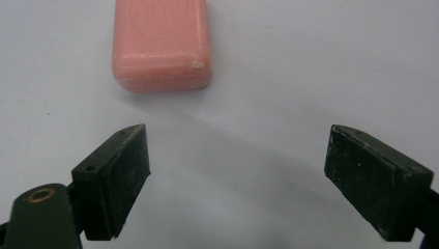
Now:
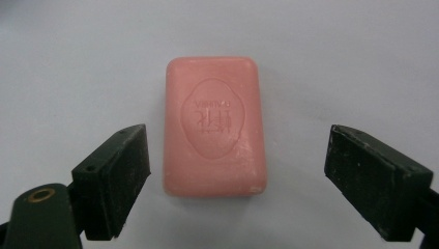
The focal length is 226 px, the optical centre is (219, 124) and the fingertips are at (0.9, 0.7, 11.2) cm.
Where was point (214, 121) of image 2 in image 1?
[158, 11]
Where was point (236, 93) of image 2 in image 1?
out of view
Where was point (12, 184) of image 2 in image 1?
out of view
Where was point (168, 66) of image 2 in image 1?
out of view
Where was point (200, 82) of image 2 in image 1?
out of view
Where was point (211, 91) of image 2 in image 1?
out of view
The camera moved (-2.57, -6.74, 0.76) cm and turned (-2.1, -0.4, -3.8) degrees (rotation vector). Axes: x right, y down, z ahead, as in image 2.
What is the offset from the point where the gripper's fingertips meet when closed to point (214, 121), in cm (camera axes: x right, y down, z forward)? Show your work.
Match in image 1: (158, 11)
Lens distortion: small
Without the rotation = (158, 11) rotated by (2.1, 0.4, 3.8) degrees = (167, -3)
Parallax in y = -3 - 121 = -124 px
Pixels from centre = -3 - 124 = -127 px
Depth = (focal length · move down - pixels from centre · move ahead) / parallax = (226 · (-6.74) - (-127) · 0.76) / (-124) = (-1523.24 - (-96.52)) / (-124) = -1426.72 / (-124) = 11.5 cm
Right of the camera = (x - centre x) · depth / focal length = (214 - 219) · 11.5 / 226 = -0.3 cm
Down from the camera = (y - centre y) · depth / focal length = (121 - 124) · 11.5 / 226 = -0.2 cm
Offset = (right, down, depth) - fingertips = (-0.3, -0.2, 11.5) - (0.9, 0.7, 11.2) = (-1.2, -0.9, 0.3) cm
Between the fingers? maybe
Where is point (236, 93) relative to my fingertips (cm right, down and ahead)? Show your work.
Match in image 1: out of view, so can't triangulate
Depth ≈ 11.8 cm
Right of the camera = (x - centre x) · depth / focal length = (236 - 219) · 11.8 / 226 = 0.9 cm
Down from the camera = (y - centre y) · depth / focal length = (93 - 124) · 11.8 / 226 = -1.6 cm
Offset = (right, down, depth) - fingertips = (0.9, -1.6, 11.8) - (0.9, 0.7, 11.2) = (0.0, -2.3, 0.6) cm
Between the fingers? no
